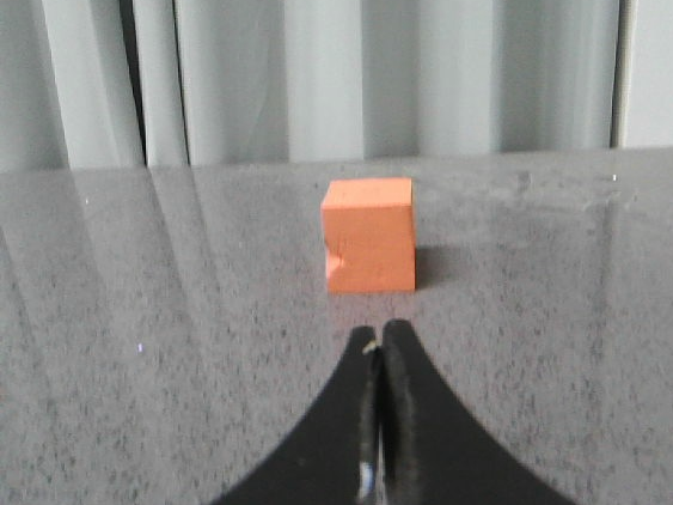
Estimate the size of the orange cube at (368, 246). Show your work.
True size ≈ 7.9 cm
Opposite edges: (366, 180), (371, 291)
Size in pixels = √((371 − 366)² + (291 − 180)²) = 111 px
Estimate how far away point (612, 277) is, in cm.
39.7
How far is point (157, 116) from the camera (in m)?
0.739
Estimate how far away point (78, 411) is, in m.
0.292
